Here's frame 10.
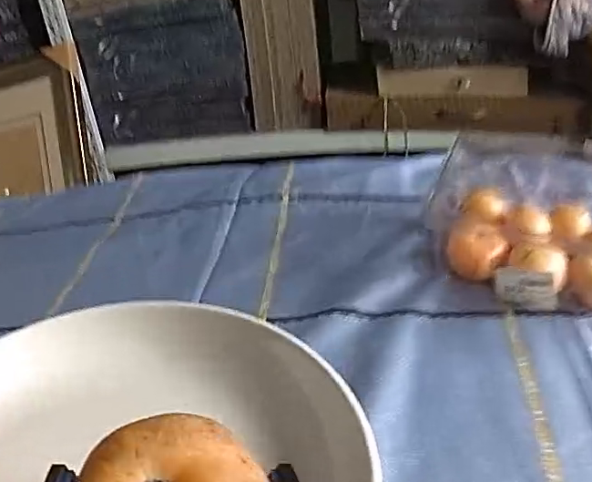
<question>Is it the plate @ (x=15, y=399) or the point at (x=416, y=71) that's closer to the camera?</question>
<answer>The plate @ (x=15, y=399)</answer>
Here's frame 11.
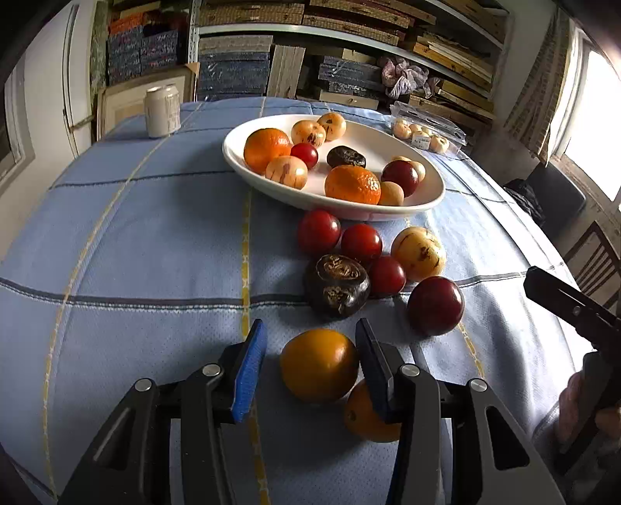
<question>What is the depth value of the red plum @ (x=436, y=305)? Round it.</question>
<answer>5 inches</answer>
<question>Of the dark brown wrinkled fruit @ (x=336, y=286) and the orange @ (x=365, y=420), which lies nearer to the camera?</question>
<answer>The orange</answer>
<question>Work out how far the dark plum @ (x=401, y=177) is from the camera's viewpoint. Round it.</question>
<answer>9 inches</answer>
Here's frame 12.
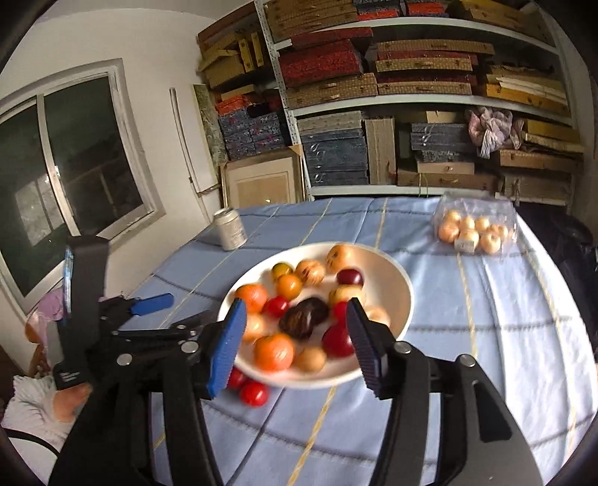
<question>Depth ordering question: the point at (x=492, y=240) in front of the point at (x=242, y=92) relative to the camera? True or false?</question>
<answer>True</answer>
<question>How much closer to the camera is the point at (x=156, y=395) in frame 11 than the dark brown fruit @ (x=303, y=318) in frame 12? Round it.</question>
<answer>8 inches</answer>
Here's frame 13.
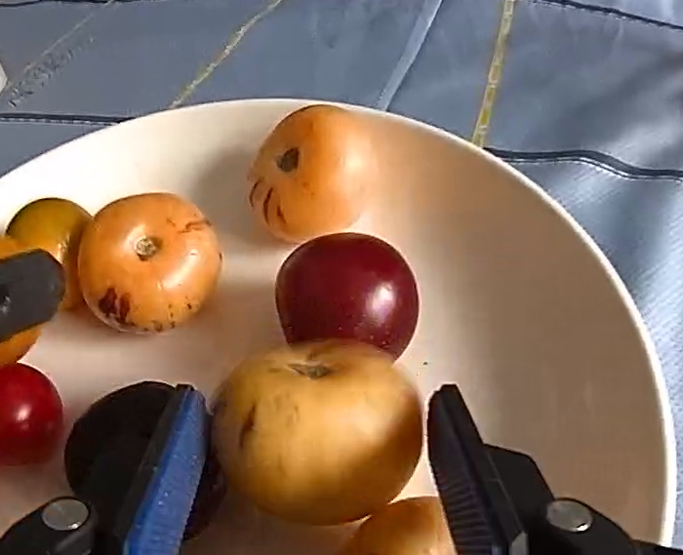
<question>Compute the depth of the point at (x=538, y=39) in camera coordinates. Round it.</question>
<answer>12 inches</answer>
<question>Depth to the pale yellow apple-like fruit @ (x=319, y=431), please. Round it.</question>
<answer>4 inches</answer>
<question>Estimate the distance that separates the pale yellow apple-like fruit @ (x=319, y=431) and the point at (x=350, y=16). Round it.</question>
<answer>12 inches</answer>
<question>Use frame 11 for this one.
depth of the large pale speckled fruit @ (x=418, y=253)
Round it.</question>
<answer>6 inches</answer>
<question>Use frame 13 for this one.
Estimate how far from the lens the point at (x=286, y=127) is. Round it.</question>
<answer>8 inches</answer>
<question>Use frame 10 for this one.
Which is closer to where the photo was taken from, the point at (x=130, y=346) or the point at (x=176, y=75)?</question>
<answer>The point at (x=130, y=346)</answer>
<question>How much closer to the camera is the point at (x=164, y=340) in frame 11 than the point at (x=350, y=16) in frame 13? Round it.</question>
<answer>9 inches</answer>
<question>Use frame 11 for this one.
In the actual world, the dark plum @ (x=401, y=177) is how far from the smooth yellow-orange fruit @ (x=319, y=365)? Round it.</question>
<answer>8 inches</answer>
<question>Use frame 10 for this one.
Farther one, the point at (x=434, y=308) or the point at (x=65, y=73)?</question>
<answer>The point at (x=65, y=73)</answer>
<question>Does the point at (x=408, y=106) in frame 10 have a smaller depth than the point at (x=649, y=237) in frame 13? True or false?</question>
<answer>False</answer>
